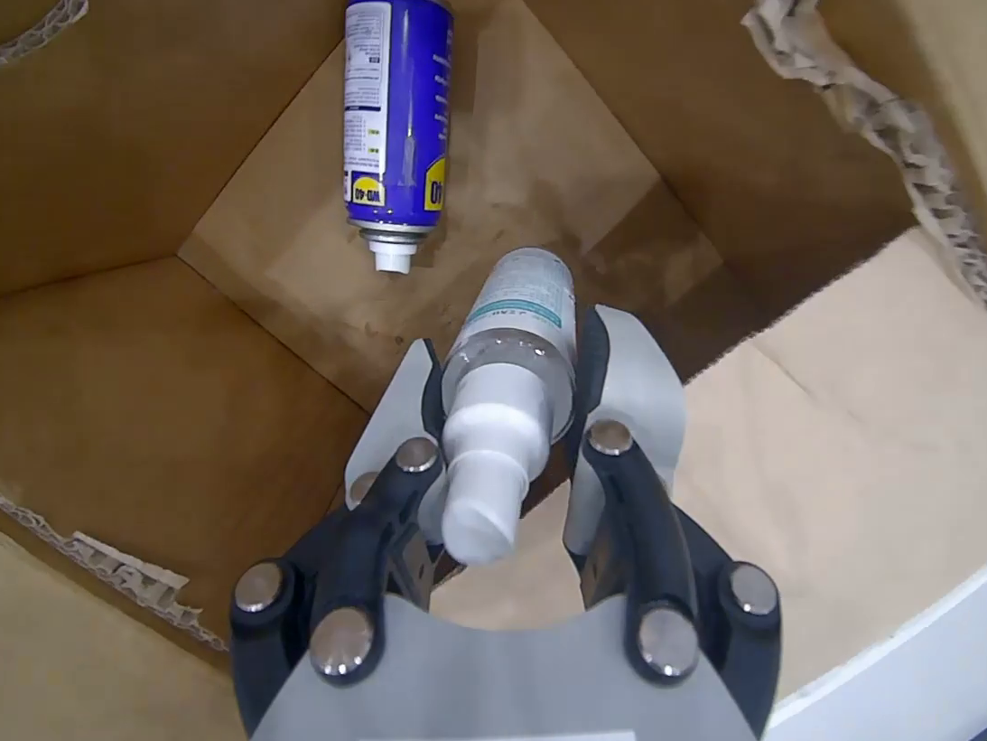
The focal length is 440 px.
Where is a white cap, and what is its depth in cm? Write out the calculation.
Location: (496, 434)
Edge pixels: (495, 560), (497, 364)
Size in pixels = sqrt((497 - 495)^2 + (560 - 364)^2) = 196 px
Actual size ≈ 4.2 cm
Depth = focal length * actual size / size in pixels = 440 * 4.2 / 196 = 9.4 cm
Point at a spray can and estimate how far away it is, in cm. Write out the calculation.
Location: (399, 30)
Edge pixels: (344, 126), (448, 127)
Size in pixels = sqrt((448 - 344)^2 + (127 - 126)^2) = 104 px
Actual size ≈ 4.6 cm
Depth = focal length * actual size / size in pixels = 440 * 4.6 / 104 = 19.5 cm
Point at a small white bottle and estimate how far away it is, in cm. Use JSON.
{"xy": [507, 378], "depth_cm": 10.5}
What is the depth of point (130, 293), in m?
0.20
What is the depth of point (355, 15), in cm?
17.8
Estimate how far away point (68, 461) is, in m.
0.13
